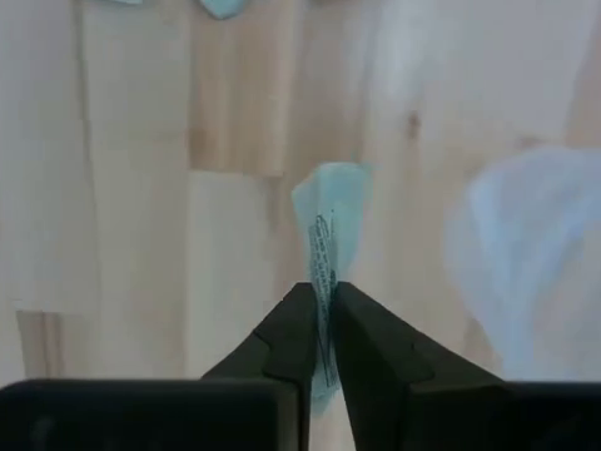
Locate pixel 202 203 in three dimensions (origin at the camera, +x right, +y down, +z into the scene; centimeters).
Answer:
(-4.7, -1.0, 19.1)

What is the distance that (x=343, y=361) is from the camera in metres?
0.093

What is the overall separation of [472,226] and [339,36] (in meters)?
0.111

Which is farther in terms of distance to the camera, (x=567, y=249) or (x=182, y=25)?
(x=567, y=249)

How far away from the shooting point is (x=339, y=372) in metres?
0.096

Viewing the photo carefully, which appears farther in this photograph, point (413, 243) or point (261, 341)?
point (413, 243)

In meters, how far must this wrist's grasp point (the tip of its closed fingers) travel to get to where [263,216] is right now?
0.093

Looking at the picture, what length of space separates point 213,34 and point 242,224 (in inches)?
3.34

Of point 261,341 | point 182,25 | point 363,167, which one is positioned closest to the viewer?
point 261,341

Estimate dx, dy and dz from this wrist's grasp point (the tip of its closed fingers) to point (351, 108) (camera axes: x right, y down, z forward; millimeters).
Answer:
(16, -72, 75)

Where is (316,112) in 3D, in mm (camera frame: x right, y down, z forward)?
(7, -51, 183)

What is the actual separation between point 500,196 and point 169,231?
0.531 feet

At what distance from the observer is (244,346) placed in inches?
2.72

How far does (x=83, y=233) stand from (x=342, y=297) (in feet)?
0.490

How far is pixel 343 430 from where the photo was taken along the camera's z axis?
9.46 inches

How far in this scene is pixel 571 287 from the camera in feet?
0.730

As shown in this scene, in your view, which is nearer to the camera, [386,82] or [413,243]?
[386,82]

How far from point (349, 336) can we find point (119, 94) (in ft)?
0.487

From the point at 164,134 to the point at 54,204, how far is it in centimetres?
6.3

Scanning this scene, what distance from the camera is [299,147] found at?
0.614ft

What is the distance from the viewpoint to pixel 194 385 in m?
0.035

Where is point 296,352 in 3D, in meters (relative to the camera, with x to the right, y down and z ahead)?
(-0.001, 0.021, 0.067)

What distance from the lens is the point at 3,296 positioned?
0.197 m

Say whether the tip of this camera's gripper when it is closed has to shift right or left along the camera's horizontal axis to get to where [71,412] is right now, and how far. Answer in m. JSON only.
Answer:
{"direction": "left", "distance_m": 0.027}

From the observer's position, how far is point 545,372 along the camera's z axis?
0.238 meters

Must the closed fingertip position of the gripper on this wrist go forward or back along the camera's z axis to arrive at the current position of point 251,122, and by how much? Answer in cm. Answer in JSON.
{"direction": "forward", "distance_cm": 7.2}

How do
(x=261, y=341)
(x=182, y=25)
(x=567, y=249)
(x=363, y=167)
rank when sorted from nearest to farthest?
(x=261, y=341), (x=182, y=25), (x=363, y=167), (x=567, y=249)
